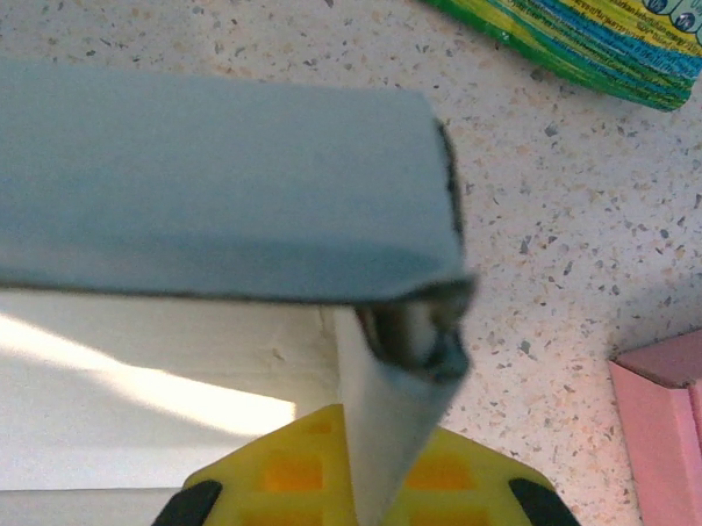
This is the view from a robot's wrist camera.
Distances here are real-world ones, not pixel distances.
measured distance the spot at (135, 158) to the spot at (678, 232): 161 millimeters
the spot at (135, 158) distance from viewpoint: 101 millimeters
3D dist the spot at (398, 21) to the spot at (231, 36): 48 millimeters
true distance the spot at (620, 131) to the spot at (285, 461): 139 millimeters
